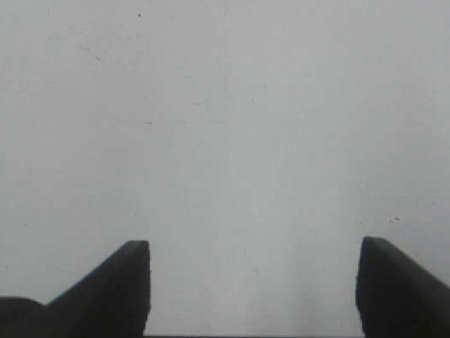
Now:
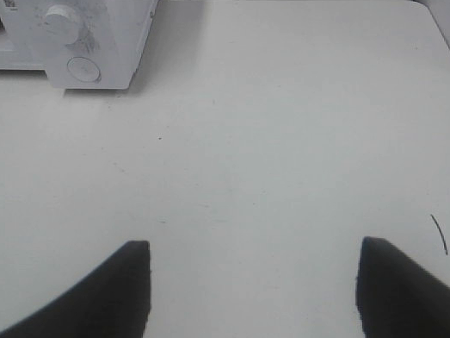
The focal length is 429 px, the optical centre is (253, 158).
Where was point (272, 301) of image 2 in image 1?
[273, 211]
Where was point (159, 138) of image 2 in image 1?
[138, 14]
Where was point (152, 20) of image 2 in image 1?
out of view
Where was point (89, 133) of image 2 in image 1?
[52, 7]
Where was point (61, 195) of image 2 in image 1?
[29, 88]
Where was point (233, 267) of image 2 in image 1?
[230, 174]
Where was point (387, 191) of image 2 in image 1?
[408, 83]
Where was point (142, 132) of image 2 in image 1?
[117, 6]
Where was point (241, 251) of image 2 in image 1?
[239, 156]
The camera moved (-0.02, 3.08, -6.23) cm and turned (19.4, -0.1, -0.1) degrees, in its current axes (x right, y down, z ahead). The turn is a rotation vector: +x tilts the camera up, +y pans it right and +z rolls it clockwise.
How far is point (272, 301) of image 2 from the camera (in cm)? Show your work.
Same point in image 1: (273, 211)
Lens distortion: small
Corrected for the turn = (273, 211) rotated by (-19.4, 0.1, 0.1) degrees = (276, 371)
Disparity in y = 371 - 301 = 70 px
Pixels from centre = 371 - 158 = 213 px
Depth = (focal length * move down - pixels from centre * move ahead) / disparity = (429 * 3.08 - 213 * (-6.23)) / 70 = (1321.32 - (-1326.99)) / 70 = 2648.31 / 70 = 37.8 cm
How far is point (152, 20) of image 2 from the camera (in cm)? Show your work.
Same point in image 1: out of view, so can't triangulate
Depth by eye: about 65.0 cm
